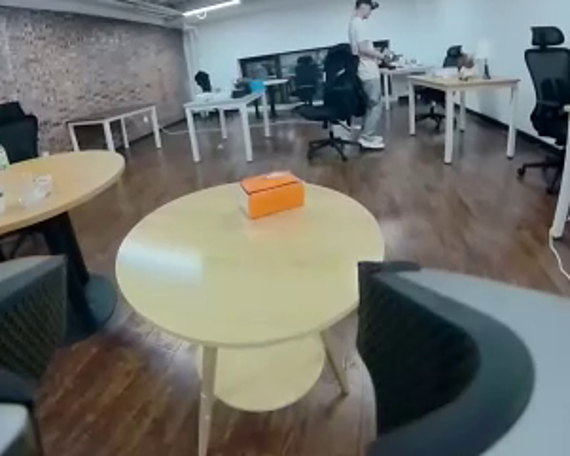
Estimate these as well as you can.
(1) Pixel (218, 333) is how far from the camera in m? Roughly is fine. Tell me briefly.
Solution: 0.4 m.
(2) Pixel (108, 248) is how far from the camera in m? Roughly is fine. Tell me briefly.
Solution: 1.8 m.
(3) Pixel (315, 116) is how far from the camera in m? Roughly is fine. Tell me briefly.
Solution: 2.9 m.
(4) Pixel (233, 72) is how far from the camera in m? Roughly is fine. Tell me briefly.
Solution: 5.6 m.
